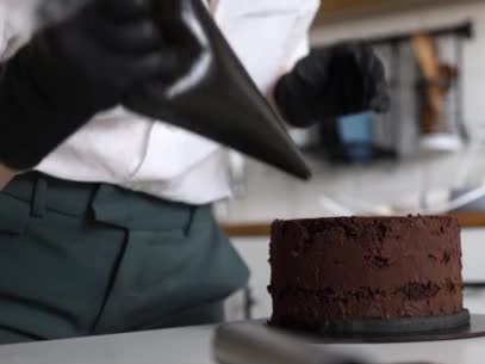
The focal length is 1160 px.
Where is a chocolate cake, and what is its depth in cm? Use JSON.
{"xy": [365, 271], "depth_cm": 98.2}
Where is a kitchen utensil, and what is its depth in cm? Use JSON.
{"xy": [430, 80], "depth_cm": 247.8}
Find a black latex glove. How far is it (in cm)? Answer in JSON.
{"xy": [333, 85], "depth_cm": 126.4}
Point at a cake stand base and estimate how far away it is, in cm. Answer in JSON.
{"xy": [411, 337], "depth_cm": 94.9}
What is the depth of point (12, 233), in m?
1.175
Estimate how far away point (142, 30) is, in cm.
73.9
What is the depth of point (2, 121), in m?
0.840
